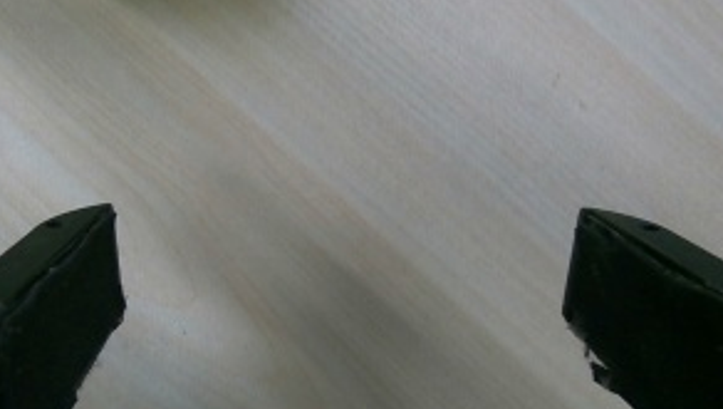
What is the depth value of the surface at (246, 80) (cm)? Reply in plain English. Answer: The camera sees the surface at (246, 80) at a depth of 14 centimeters.
I'd like the distance from the camera to the surface at (560, 363). [cm] Reply in plain English. Answer: The z-distance from the camera to the surface at (560, 363) is 15 centimeters.
Judging from the image, how far is the surface at (484, 368) from the surface at (90, 132) (cm)? Reply in plain English. Answer: Between the surface at (484, 368) and the surface at (90, 132), the distance is 13 centimeters.
So how far away from us is the surface at (35, 135) in this picture (cm)? Reply in plain English. Answer: Judging by eye, the surface at (35, 135) is 14 centimeters from the camera.
Can you tell how far the surface at (394, 276) is from the camera (cm)? Reply in plain English. Answer: Seen from the camera, the surface at (394, 276) lies at a depth of 15 centimeters.
